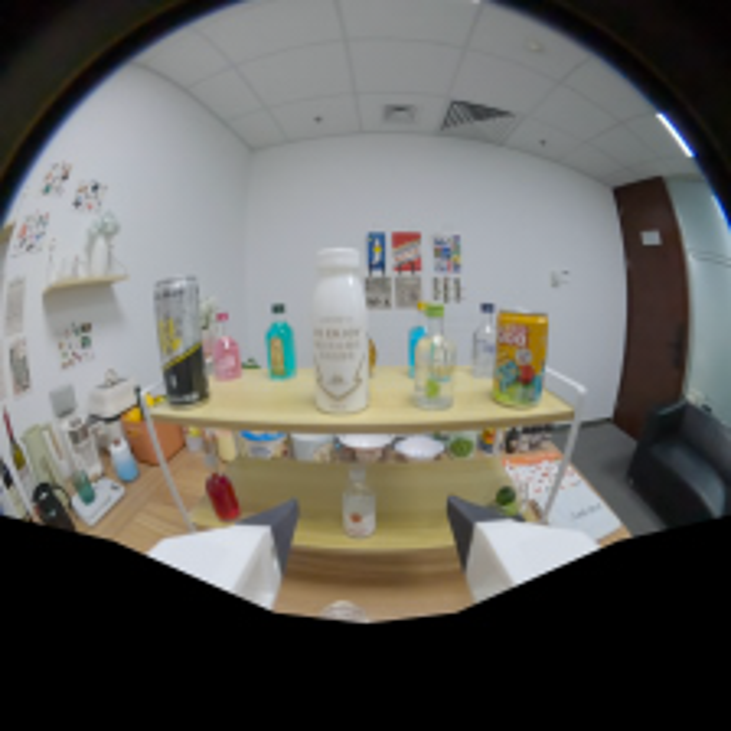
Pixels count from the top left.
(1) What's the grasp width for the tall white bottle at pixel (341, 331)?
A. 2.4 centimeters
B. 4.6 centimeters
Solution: B
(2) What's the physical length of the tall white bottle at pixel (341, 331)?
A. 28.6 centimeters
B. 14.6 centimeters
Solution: B
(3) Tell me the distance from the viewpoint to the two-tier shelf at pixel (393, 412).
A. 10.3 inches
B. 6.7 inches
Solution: A
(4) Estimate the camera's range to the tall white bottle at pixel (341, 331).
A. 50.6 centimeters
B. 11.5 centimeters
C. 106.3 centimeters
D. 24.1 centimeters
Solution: D
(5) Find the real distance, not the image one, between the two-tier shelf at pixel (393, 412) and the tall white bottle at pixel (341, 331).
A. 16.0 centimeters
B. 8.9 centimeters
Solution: B
